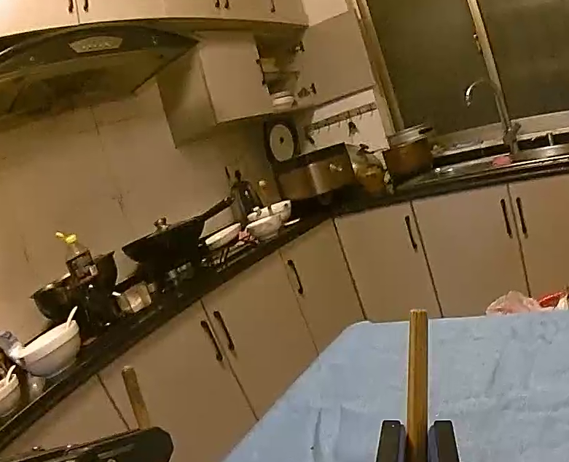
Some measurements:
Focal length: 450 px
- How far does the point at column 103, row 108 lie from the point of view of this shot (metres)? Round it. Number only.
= 1.7
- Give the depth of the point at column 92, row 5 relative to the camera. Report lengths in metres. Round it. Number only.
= 1.3
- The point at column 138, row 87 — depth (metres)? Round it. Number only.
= 1.8
